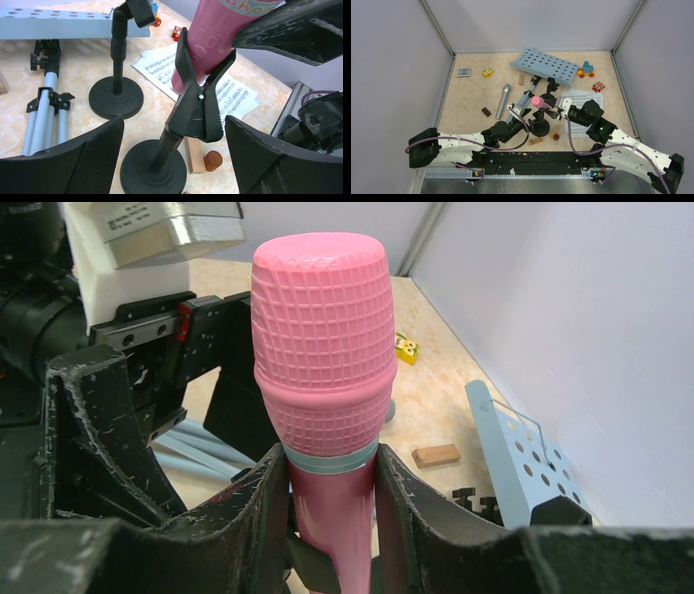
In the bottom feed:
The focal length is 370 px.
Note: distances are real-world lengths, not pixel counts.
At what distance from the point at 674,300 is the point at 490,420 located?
31.3 centimetres

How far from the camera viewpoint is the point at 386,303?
0.10 m

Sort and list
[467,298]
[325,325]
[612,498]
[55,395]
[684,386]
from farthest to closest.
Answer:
[467,298], [612,498], [684,386], [55,395], [325,325]

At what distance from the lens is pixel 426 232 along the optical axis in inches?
34.39

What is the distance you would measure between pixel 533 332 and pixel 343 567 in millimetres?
672

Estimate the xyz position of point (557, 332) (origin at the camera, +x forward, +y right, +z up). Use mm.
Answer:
(653, 376, 117)

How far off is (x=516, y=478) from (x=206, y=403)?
1.286 ft

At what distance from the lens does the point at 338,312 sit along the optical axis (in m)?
0.09

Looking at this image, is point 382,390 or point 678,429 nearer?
point 382,390

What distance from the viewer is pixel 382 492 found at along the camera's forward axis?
11.7 centimetres

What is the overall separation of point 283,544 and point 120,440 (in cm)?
7.7

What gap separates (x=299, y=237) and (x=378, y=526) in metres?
0.10

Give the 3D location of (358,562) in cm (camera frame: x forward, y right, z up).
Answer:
(15.5, 0.5, -7.0)

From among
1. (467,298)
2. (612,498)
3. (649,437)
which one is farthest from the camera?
(467,298)

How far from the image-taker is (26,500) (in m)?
0.33

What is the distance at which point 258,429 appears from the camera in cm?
24.0

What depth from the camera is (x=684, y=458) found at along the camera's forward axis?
516mm

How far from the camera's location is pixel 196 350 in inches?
7.77

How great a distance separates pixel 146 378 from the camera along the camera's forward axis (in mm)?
188

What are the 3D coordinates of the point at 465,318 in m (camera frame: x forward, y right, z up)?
(0.819, 0.264, 0.177)

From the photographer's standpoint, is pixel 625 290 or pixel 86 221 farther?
pixel 625 290

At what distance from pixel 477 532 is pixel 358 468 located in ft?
0.20

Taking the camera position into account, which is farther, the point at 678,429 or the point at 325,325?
the point at 678,429
